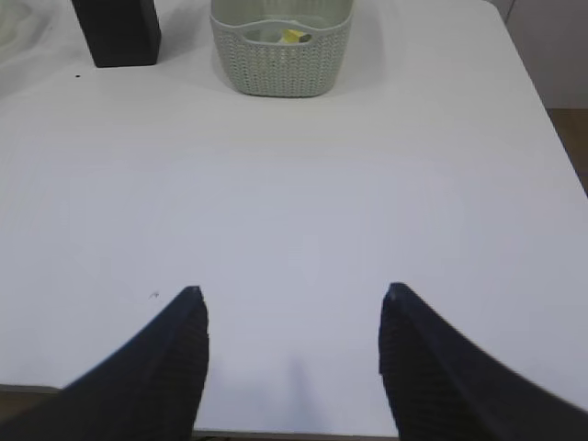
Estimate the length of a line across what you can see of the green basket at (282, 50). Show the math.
True size ≈ 14.0 cm
Edge pixels: (216, 49), (345, 49)
Apparent size = 345 - 216 = 129 px
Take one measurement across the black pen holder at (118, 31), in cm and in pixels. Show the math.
True size ≈ 9.0 cm
Edge pixels: (84, 33), (161, 33)
Apparent size = 161 - 84 = 77 px
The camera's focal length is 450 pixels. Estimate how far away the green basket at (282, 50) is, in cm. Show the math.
Depth = focal length × true size / apparent size = 450 × 14.0 / 129 = 48.8 cm
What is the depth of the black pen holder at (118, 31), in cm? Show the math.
Depth = focal length × true size / apparent size = 450 × 9.0 / 77 = 52.6 cm
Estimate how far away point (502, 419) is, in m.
0.06
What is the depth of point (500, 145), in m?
0.47
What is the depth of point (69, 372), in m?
0.33
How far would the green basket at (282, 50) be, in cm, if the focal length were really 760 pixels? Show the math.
Depth = focal length × true size / apparent size = 760 × 14.0 / 129 = 82.5 cm
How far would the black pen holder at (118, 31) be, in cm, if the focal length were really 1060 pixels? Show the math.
Depth = focal length × true size / apparent size = 1060 × 9.0 / 77 = 123.9 cm
